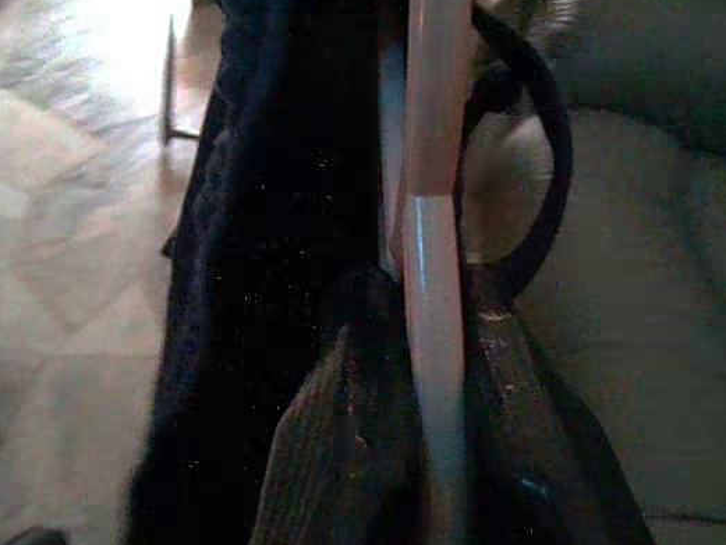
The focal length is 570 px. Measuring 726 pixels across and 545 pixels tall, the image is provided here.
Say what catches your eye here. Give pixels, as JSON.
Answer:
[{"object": "pale hanger stem", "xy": [438, 272]}]

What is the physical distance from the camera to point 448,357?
2.64 inches

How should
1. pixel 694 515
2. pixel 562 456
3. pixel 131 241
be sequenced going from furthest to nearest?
pixel 131 241, pixel 694 515, pixel 562 456

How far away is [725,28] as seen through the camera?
78.0cm

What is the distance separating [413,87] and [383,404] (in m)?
0.039

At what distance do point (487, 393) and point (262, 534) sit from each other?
1.08 inches

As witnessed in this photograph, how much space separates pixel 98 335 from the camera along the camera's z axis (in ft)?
2.844

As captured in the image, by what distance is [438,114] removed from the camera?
0.070 m

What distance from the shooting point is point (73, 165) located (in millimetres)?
1113

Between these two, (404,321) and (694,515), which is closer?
(404,321)

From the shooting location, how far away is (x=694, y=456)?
0.420 metres

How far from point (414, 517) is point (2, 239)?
1.092m

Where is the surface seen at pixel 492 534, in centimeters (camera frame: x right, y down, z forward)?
(1.4, 2.8, 6.1)

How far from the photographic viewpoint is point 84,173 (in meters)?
1.102

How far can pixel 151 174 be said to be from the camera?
1129mm

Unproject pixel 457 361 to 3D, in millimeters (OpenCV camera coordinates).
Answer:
(11, 11, 67)

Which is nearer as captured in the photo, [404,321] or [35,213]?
[404,321]
